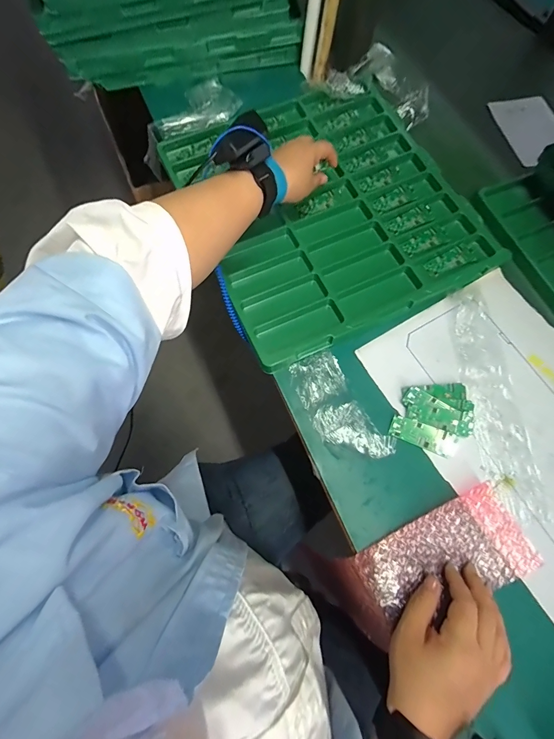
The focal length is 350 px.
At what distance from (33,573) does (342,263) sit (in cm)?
44.1

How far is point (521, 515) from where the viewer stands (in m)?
0.373

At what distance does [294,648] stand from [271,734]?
0.157 ft

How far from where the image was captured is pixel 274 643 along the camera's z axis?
22.4 cm

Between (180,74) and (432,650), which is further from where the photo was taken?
(180,74)

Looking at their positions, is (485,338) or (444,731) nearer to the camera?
(444,731)

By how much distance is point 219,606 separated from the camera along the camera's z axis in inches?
8.22

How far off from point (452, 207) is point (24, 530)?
585mm

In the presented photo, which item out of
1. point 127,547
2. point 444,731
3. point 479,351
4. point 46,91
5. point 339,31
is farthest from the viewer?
point 46,91

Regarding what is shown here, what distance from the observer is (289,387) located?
42.1 centimetres

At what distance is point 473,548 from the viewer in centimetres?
36.7

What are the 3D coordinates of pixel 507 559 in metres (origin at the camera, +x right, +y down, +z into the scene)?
(0.240, 0.199, 0.360)

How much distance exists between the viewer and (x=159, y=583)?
20.0 centimetres

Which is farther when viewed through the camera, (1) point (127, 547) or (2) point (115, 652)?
(1) point (127, 547)

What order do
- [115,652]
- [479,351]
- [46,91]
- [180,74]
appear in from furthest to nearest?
[46,91] → [180,74] → [479,351] → [115,652]

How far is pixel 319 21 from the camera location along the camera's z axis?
51.9cm

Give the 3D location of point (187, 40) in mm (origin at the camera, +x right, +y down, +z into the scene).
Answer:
(-141, -517, 543)

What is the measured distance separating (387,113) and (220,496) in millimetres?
656

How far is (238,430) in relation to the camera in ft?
3.310

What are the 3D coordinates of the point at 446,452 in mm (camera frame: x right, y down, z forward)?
(194, 95, 396)

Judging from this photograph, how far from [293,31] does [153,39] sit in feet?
0.743

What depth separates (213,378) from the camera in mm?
1015

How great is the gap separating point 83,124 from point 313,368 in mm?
2007
